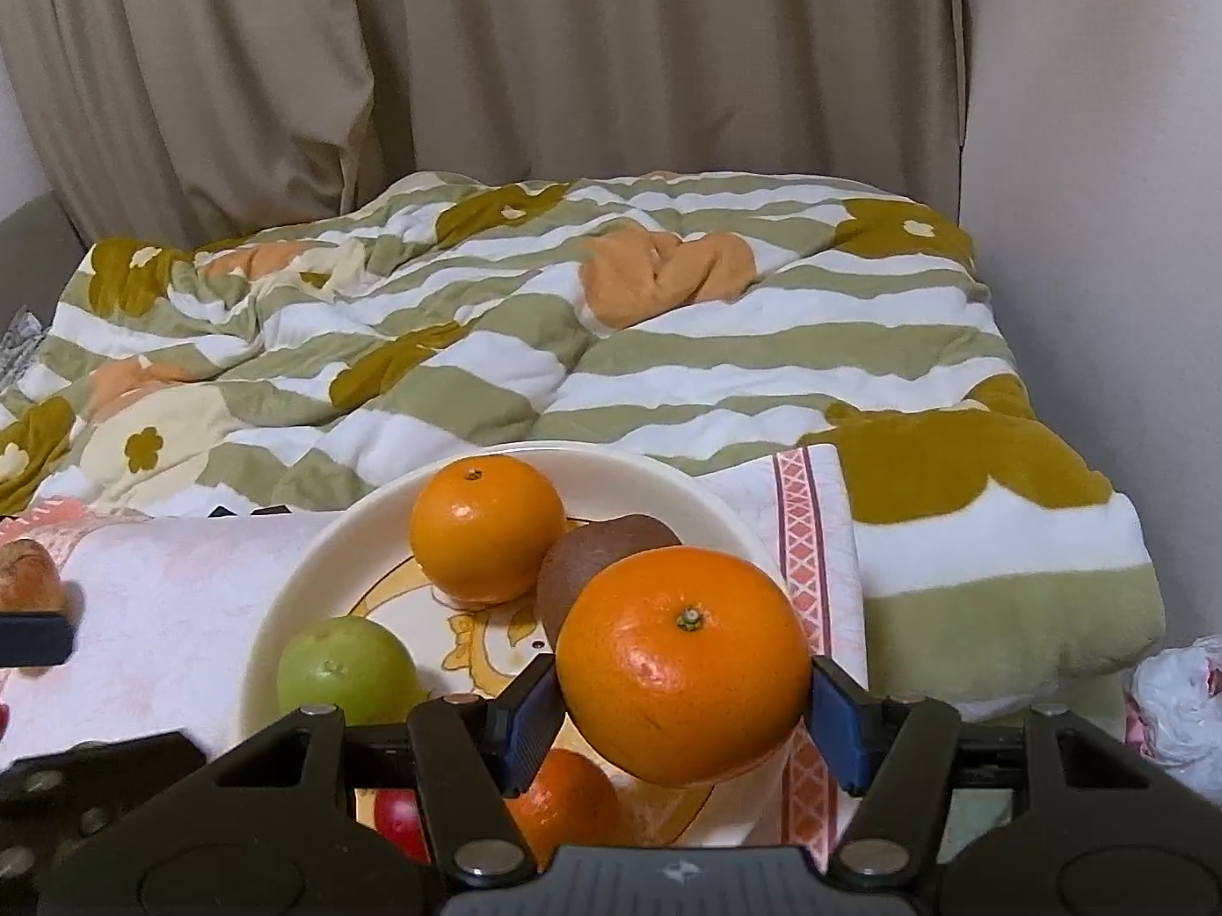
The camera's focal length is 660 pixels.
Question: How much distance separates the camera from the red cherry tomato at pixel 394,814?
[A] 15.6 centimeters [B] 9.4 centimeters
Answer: A

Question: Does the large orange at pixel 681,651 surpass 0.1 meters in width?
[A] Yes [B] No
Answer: B

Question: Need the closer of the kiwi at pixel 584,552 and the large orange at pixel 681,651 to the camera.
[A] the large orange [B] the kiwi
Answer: A

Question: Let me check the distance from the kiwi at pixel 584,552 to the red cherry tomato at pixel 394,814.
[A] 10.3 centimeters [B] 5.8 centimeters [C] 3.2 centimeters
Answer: A

